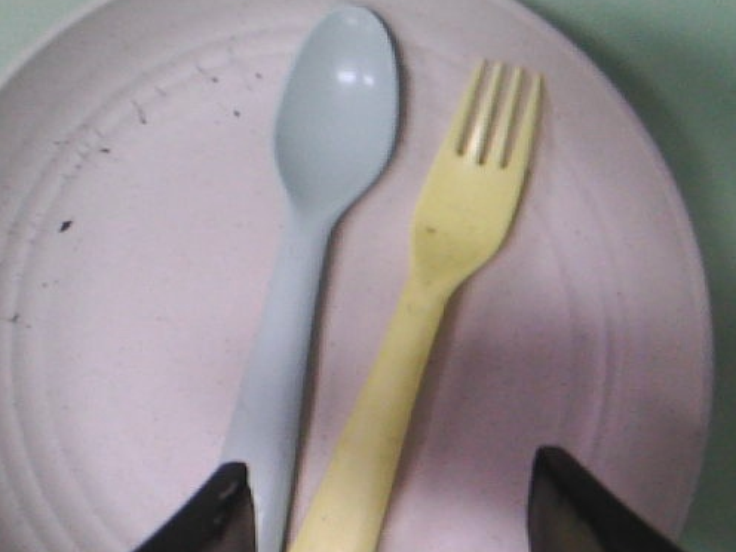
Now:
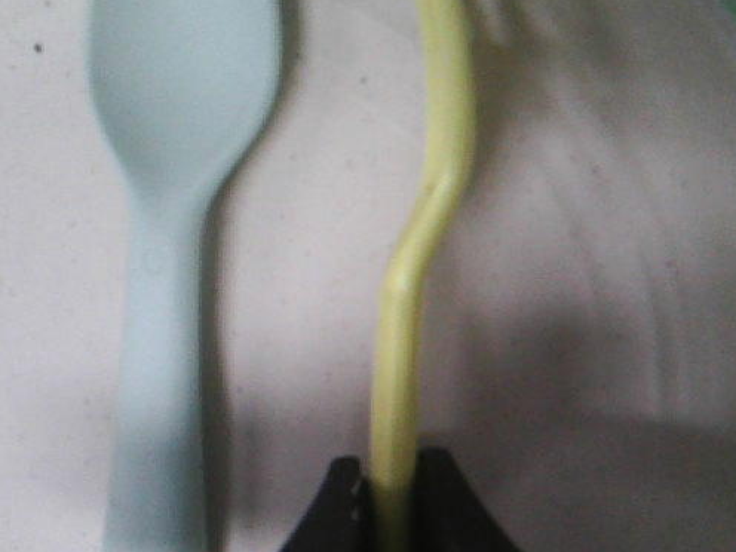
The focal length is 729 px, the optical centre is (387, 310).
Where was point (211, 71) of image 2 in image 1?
[349, 142]
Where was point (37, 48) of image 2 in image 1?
[236, 113]
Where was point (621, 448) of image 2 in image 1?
[577, 409]
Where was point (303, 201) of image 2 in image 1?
[391, 228]
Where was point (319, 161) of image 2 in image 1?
[405, 205]
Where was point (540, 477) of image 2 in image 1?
[523, 423]
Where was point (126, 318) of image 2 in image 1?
[267, 287]
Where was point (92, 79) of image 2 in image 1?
[275, 136]
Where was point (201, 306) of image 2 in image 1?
[316, 286]
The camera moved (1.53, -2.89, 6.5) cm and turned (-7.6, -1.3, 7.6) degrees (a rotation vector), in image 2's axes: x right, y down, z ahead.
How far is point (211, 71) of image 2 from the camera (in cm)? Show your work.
Match in image 1: (349, 142)
Lens distortion: small
Without the rotation = (349, 142) rotated by (7.6, 1.3, -7.6) degrees = (335, 43)
Shift in x = 335 - 211 = 124 px
Pixels from centre = 335 - 387 = -52 px
Depth = (focal length * move right - pixels from centre * move ahead) / shift = (729 * 1.53 - (-52) * 6.5) / 124 = (1115.37 - (-338)) / 124 = 1453.37 / 124 = 11.7 cm
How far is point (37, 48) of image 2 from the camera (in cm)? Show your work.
Match in image 1: (236, 113)
Lens distortion: small
Without the rotation = (236, 113) rotated by (7.6, 1.3, -7.6) degrees = (215, 28)
Shift in x = 215 - 37 = 178 px
Pixels from centre = 215 - 387 = -172 px
Depth = (focal length * move right - pixels from centre * move ahead) / shift = (729 * 1.53 - (-172) * 6.5) / 178 = (1115.37 - (-1118)) / 178 = 2233.37 / 178 = 12.5 cm
